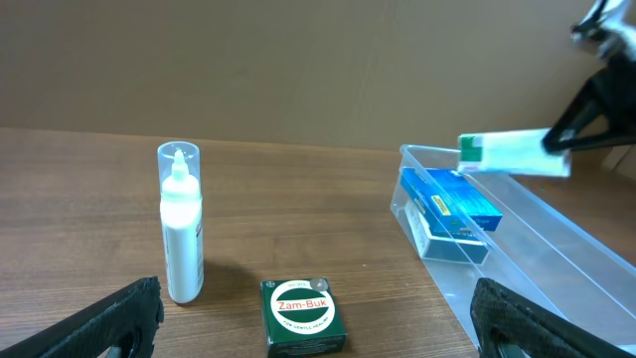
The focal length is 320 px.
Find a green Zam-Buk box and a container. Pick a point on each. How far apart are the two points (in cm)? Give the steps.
Green Zam-Buk box: at (305, 332), depth ≈ 25.6 cm
Container: at (549, 262), depth ≈ 35.7 cm
Gap across the image ≈ 27.0 cm
Depth gap = 35.7 − 25.6 = 10.1 cm
Total distance = √(gap across the image² + depth gap²) = √(27.0² + 10.1²) = 28.8 cm
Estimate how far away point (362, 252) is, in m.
0.393
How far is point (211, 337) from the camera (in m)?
0.265
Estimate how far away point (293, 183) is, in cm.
50.7
